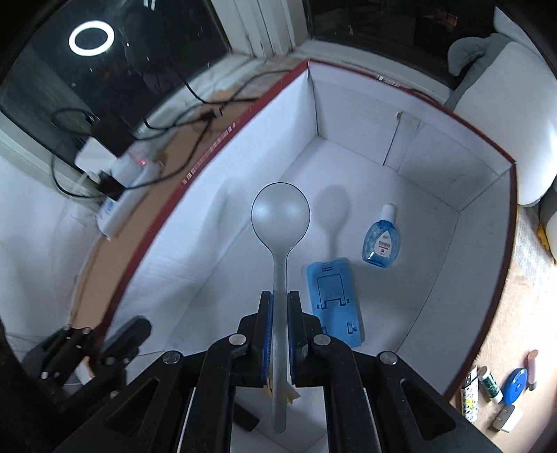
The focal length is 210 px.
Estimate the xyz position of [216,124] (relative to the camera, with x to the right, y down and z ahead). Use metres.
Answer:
(-0.092, -0.171, 0.271)

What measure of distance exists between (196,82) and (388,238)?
39.3 centimetres

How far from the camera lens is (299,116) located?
17.3 centimetres

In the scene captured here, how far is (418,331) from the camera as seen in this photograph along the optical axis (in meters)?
0.151

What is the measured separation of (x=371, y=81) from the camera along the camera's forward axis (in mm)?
117

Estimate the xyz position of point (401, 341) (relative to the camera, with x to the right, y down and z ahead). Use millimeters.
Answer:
(109, 89, 153)

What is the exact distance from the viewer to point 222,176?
141 mm

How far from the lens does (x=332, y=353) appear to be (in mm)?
71

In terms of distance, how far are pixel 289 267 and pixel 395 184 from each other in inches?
5.44

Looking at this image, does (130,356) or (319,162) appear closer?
(130,356)

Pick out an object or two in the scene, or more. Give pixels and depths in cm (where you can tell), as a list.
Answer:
- blue phone stand (334,300): 17.0 cm
- white-lined box (267,133): 15.4 cm
- blue round case (518,380)
- grey spoon (280,223): 12.9 cm
- small blue bottle (382,240): 16.5 cm
- white plug (507,418)

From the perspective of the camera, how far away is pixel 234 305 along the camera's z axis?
0.629 feet

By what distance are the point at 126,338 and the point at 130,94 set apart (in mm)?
347

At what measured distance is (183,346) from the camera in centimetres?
18.9

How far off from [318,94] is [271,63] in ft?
0.835

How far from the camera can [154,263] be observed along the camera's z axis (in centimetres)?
12.7

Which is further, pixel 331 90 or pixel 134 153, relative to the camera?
pixel 134 153

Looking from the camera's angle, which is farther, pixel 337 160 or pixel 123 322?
pixel 337 160
